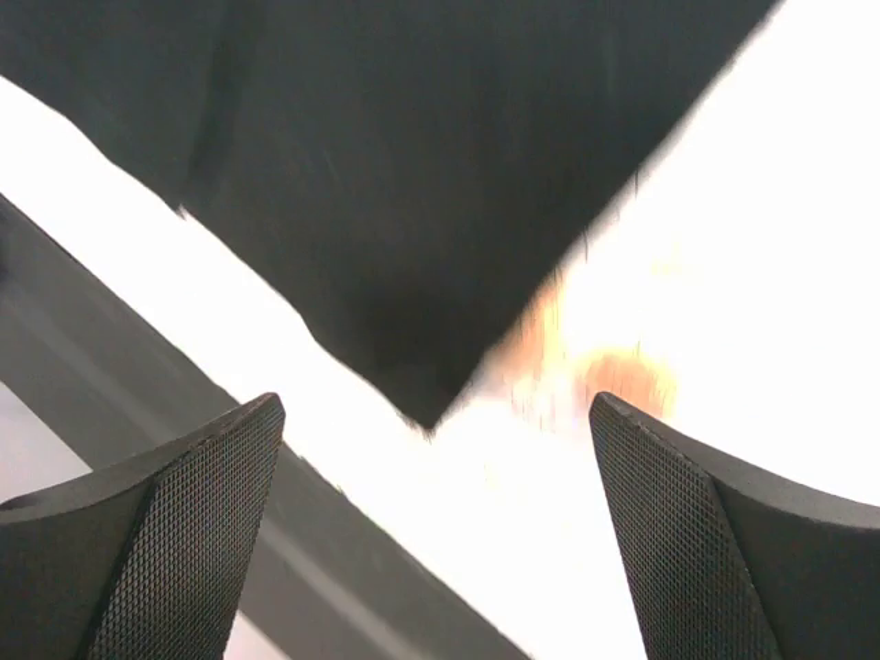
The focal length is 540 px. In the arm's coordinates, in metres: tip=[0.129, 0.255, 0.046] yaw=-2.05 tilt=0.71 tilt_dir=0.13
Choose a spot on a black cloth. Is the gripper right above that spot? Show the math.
Black cloth: at (402, 158)
Spot straight below the gripper: (486, 363)
Offset right in the picture ~ -0.031 m
Offset up in the picture ~ 0.065 m
Picture right, in the arm's axes = (cos(yaw), sin(yaw)) = (cos(-2.05), sin(-2.05)) = (-0.461, -0.887)
Picture up, in the arm's axes = (-sin(yaw), cos(yaw)) = (0.887, -0.461)
Move = offset right * picture right + offset up * picture up = -0.031 * (-0.461, -0.887) + 0.065 * (0.887, -0.461) = (0.072, -0.002) m
Goal = tip + move = (0.129, 0.255) + (0.072, -0.002) = (0.201, 0.253) m
Distance to move = sqrt(0.072**2 + (-0.002)**2) = 0.072 m
Lined up (within 0.02 m)? 0.072 >= 0.02, so no
